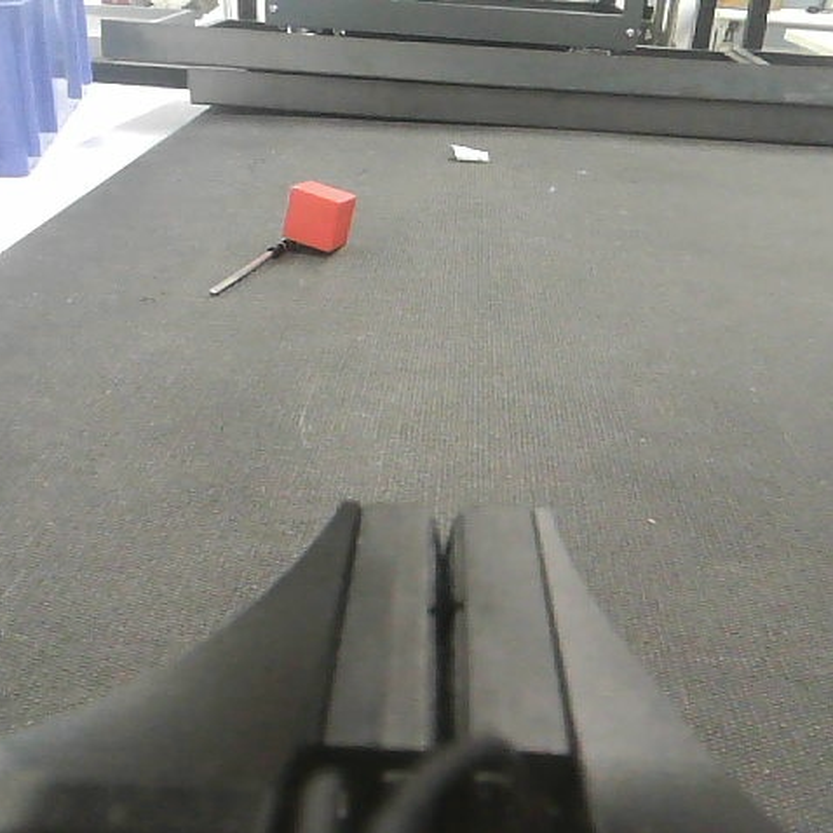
Q1. In the real world, how wide is the red block? Give it in cm. Just the number.
A1. 4.4

Q2. How far are the small white scrap at <467, 155> and the red block at <319, 209> from each other? Give it in cm. Just the number.
A2. 31.1

Q3. Which is the more distant of the small white scrap at <467, 155> and the red block?
A3. small white scrap

